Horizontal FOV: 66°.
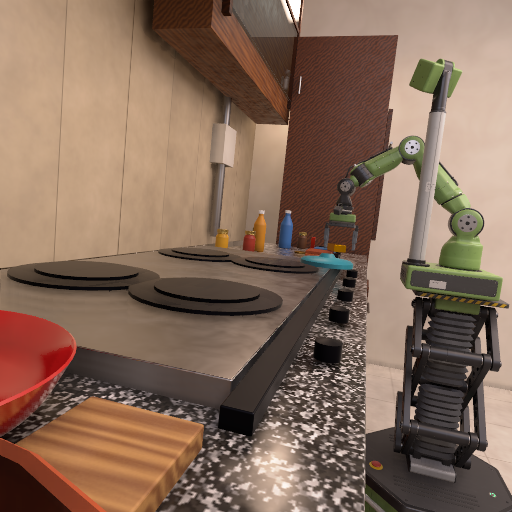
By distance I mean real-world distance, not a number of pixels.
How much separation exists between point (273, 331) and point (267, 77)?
5.887 ft

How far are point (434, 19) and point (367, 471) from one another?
10.032ft

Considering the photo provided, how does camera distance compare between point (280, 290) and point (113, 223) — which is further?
point (113, 223)

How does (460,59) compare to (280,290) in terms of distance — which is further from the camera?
(460,59)

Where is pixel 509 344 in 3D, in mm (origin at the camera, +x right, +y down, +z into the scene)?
(1874, 654, 2938)

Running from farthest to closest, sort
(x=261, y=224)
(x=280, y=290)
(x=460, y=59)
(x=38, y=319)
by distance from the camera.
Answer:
(x=460, y=59) → (x=261, y=224) → (x=280, y=290) → (x=38, y=319)

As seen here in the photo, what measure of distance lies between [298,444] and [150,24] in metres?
1.539

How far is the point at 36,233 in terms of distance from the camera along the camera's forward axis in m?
1.055

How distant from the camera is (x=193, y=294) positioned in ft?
2.008

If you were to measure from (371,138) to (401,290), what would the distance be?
1.315 metres

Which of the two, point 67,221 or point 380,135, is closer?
point 67,221

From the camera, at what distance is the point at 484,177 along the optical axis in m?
2.902

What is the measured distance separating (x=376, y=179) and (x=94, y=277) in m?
2.017

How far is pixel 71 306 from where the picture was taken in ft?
1.764

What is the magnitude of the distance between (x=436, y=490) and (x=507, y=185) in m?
2.340

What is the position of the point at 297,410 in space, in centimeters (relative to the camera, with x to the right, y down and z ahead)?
(3.9, 14.6, 37.5)

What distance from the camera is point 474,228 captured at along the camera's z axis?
52.67 inches

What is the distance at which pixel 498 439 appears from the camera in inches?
87.31

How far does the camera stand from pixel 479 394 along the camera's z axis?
137.3cm

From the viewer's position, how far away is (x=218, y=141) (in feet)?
6.788

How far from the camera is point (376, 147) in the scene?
2.343 metres

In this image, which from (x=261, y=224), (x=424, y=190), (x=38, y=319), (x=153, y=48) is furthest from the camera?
(x=261, y=224)

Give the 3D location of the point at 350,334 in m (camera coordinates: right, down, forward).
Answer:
(0.155, 0.129, 0.652)
